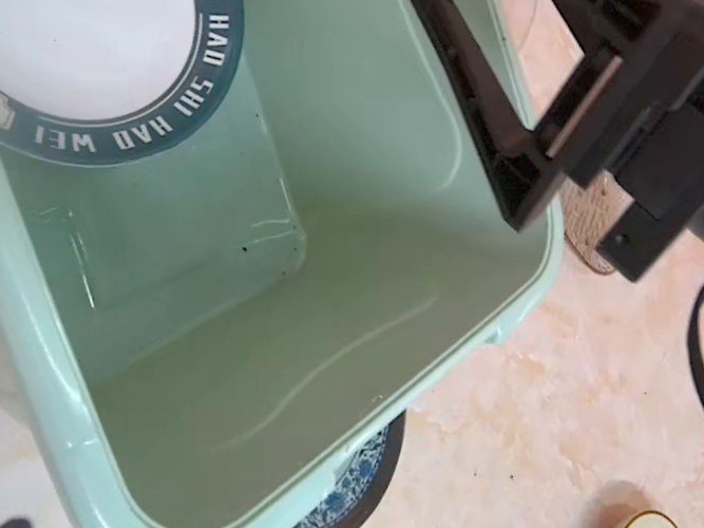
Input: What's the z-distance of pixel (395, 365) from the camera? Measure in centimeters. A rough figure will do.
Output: About 30 cm
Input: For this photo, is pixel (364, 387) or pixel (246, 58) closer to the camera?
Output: Pixel (364, 387)
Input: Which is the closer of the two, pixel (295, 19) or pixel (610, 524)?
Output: Pixel (295, 19)
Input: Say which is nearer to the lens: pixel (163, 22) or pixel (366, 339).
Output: Pixel (366, 339)
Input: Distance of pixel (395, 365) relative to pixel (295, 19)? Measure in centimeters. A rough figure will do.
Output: About 23 cm
